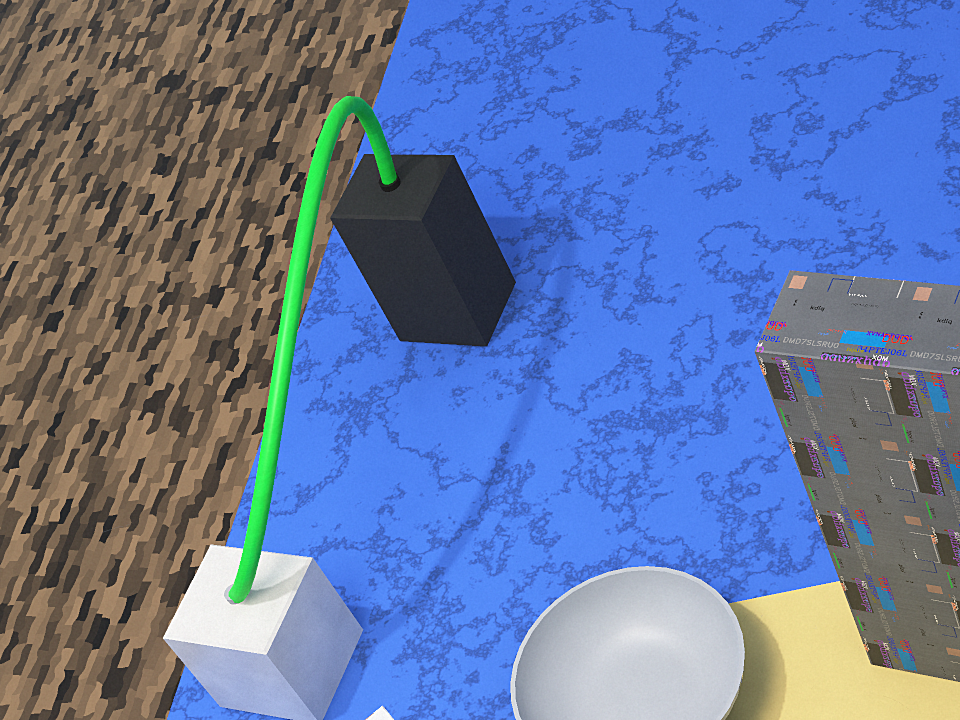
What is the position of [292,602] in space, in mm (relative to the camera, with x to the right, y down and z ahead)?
(-118, 153, 1222)

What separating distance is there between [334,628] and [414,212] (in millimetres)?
292

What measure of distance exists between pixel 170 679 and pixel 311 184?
4.444 feet

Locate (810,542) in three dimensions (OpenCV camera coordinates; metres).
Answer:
(0.208, 0.115, 1.223)

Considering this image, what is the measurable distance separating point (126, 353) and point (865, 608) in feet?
6.35

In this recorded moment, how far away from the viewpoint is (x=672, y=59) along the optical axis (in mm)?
1579

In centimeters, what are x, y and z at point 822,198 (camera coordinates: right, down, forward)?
(25.0, -11.8, 141.7)

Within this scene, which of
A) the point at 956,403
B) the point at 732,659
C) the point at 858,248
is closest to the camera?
the point at 956,403

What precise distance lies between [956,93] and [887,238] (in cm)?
14.8

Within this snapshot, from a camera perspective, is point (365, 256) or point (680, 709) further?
point (365, 256)

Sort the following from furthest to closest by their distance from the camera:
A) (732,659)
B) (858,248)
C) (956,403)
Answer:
(858,248), (732,659), (956,403)

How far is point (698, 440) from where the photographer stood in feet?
4.29

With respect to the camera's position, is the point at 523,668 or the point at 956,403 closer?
the point at 956,403

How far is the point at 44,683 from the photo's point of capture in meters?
2.51

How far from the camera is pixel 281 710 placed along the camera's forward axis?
49.78 inches

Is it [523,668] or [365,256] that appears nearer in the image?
[523,668]

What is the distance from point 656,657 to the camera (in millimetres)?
1199

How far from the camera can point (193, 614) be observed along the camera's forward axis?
1240mm

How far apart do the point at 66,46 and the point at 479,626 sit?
2.46 metres

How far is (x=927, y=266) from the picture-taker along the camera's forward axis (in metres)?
1.34

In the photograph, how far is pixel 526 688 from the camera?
1188mm

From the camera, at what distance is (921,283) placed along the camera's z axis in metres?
0.94

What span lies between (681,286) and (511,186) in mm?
201
